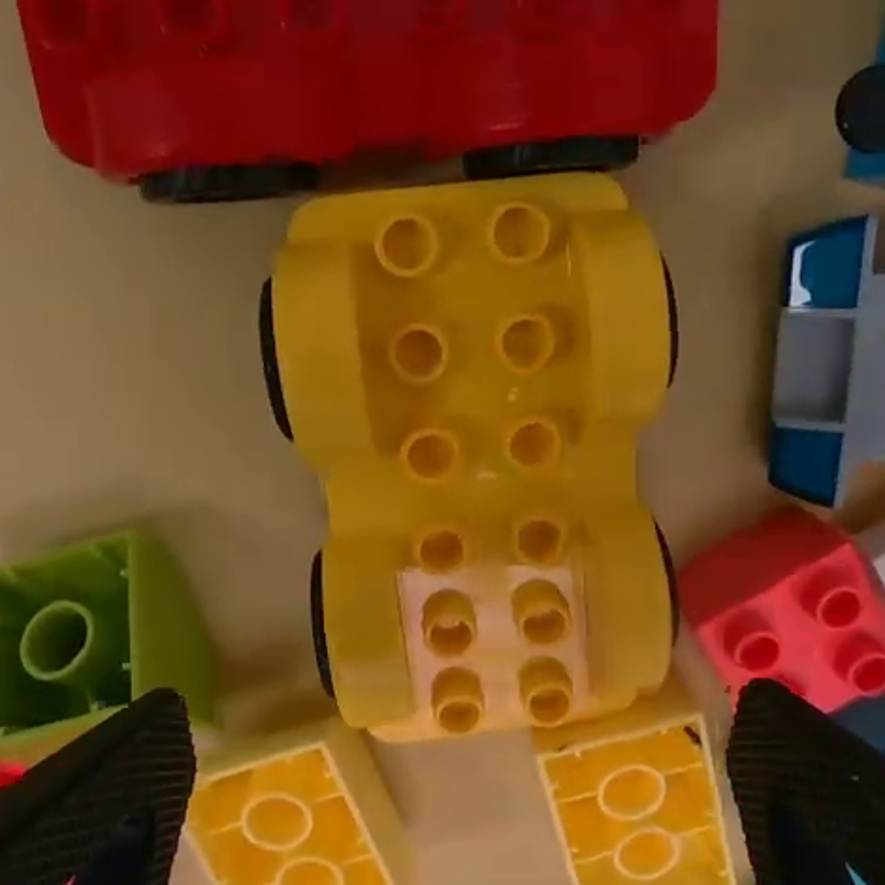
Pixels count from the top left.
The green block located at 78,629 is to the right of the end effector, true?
No.

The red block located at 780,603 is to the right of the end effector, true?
Yes.

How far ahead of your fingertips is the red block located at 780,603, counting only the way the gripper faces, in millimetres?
39 millimetres.

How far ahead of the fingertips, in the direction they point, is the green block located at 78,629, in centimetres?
3.7 centimetres.

